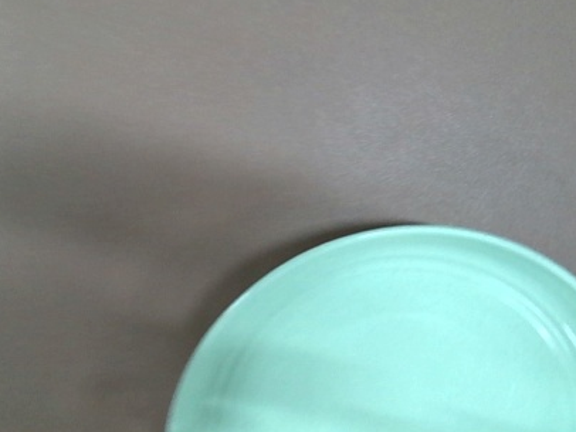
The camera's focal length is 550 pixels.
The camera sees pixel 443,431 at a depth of two hundred thirty-four millimetres.
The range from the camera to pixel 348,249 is two hundred twelve millimetres.
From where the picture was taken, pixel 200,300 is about two hundred thirty-three millimetres away.
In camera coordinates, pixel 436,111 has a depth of two hundred twenty-eight millimetres.
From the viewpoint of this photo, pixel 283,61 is two hundred twenty-six millimetres away.
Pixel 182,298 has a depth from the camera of two hundred thirty-three millimetres.
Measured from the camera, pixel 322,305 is two hundred twenty-eight millimetres away.
